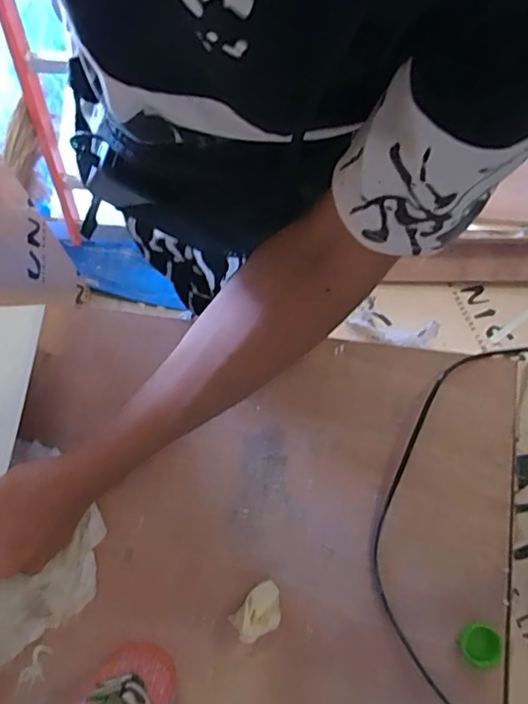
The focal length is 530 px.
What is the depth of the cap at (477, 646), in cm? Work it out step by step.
Endpoints: (480, 622), (480, 670)
Physical size ≈ 3.8 cm
Size in the image = 670 − 622 = 48 px
Distance from the camera = focal length × physical size ÷ size in the image = 530 × 3.8 ÷ 48 = 42.0 cm
